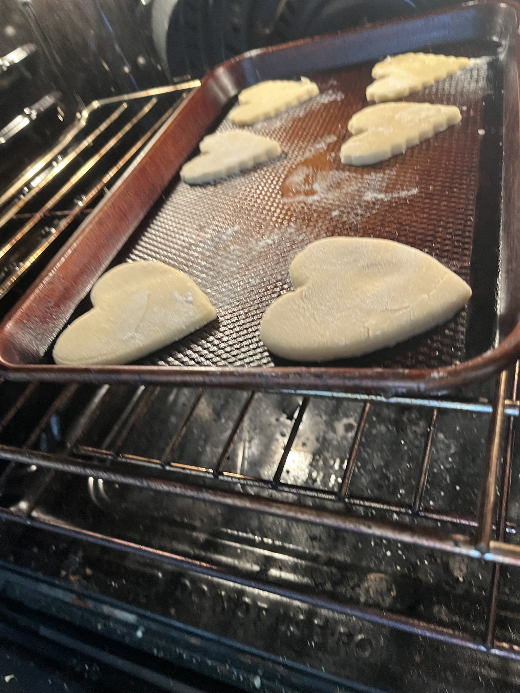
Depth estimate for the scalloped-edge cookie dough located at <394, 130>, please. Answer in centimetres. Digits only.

41.6

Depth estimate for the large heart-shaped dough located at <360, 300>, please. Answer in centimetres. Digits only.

30.8

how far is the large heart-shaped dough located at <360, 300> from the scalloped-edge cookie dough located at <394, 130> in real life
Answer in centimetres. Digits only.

17.2

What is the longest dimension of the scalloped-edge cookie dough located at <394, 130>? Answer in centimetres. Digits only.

8.5

